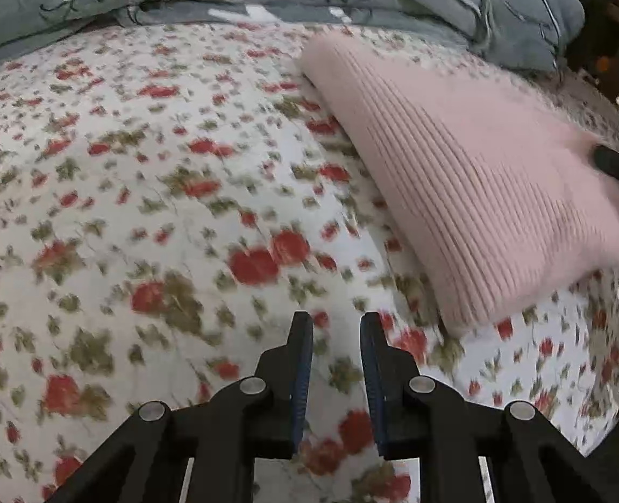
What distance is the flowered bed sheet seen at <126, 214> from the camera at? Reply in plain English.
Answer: Maybe 16.2 centimeters.
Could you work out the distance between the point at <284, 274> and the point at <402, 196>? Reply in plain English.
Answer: 7.6 centimeters or so.
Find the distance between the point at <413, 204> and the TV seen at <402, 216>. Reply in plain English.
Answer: I don't see any TV in this image.
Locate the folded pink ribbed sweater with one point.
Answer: <470, 188>
